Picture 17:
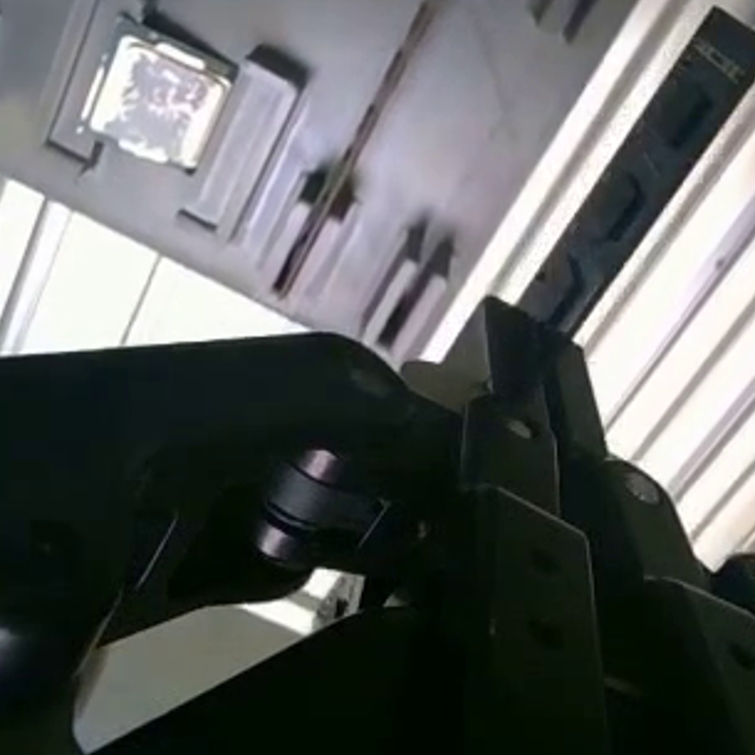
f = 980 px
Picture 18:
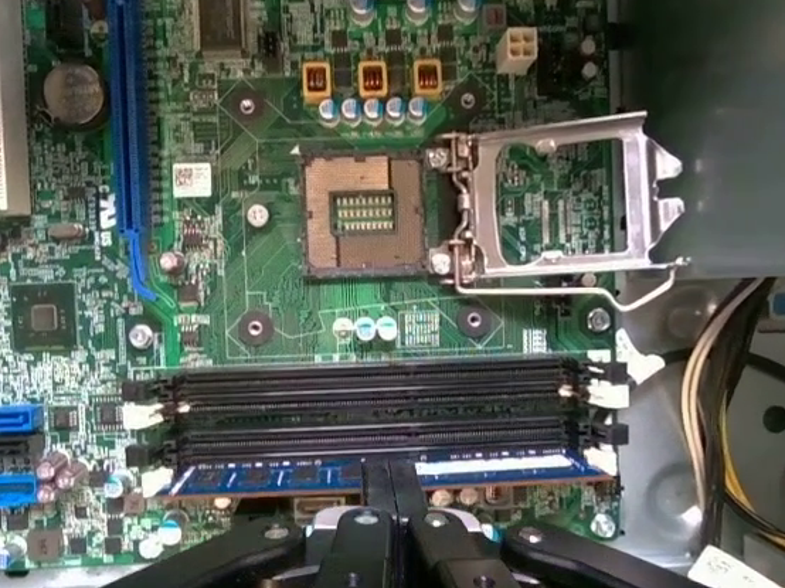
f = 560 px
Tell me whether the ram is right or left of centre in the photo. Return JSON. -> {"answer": "left"}
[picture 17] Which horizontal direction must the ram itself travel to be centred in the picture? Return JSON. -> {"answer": "left"}
